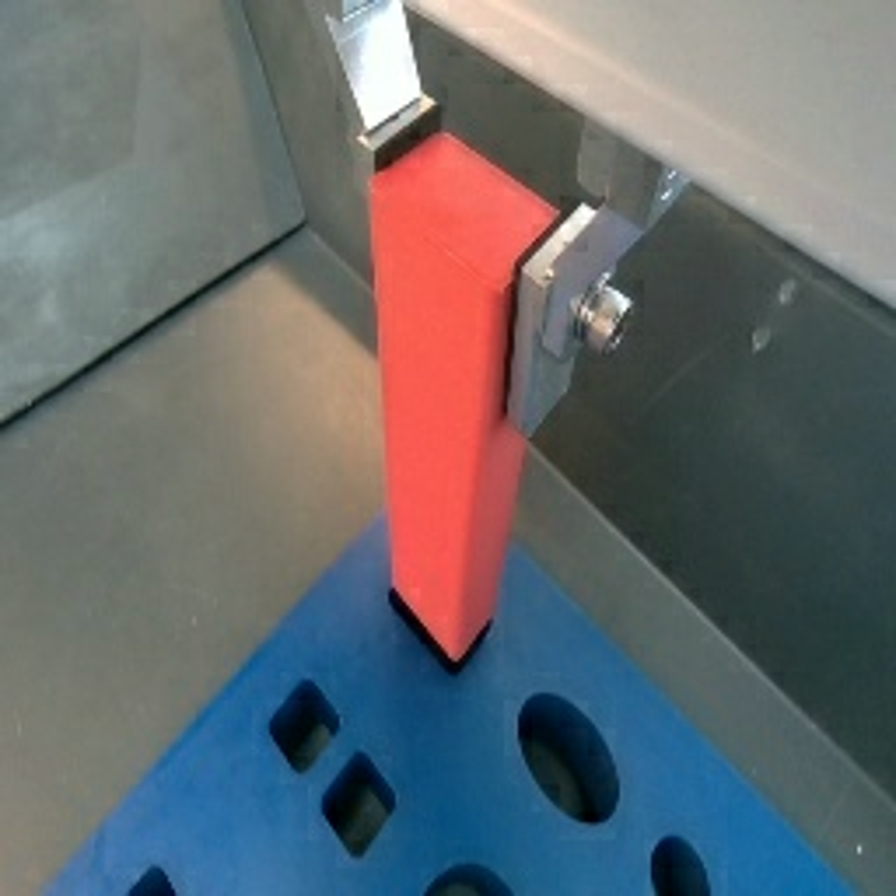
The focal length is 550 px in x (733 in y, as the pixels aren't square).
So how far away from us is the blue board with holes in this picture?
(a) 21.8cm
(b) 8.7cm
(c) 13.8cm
(a)
